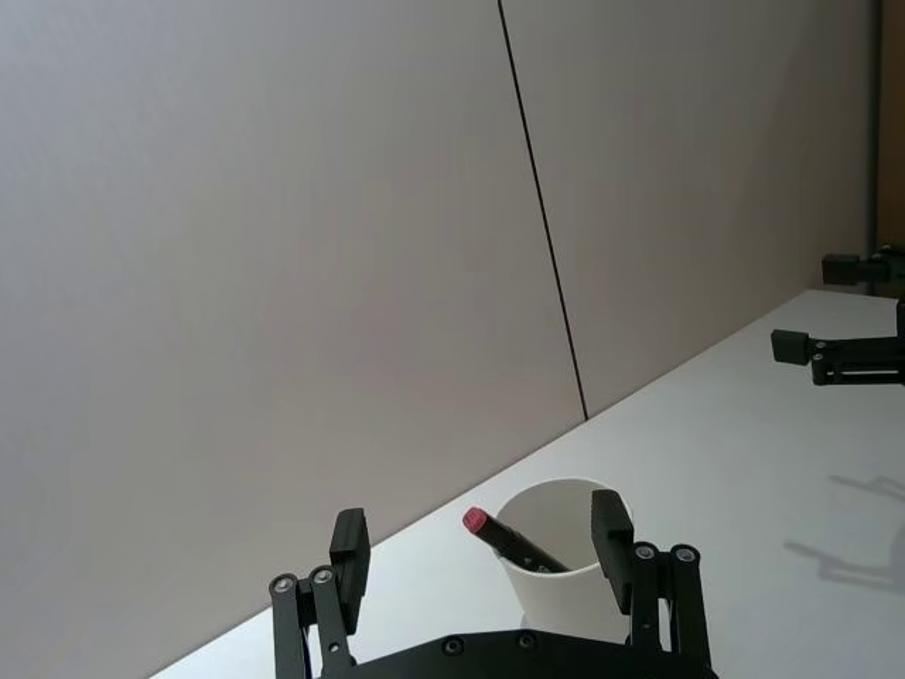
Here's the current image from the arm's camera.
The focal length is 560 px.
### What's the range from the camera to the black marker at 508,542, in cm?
About 31.6 centimetres.

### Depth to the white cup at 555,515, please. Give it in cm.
About 37.5 centimetres.

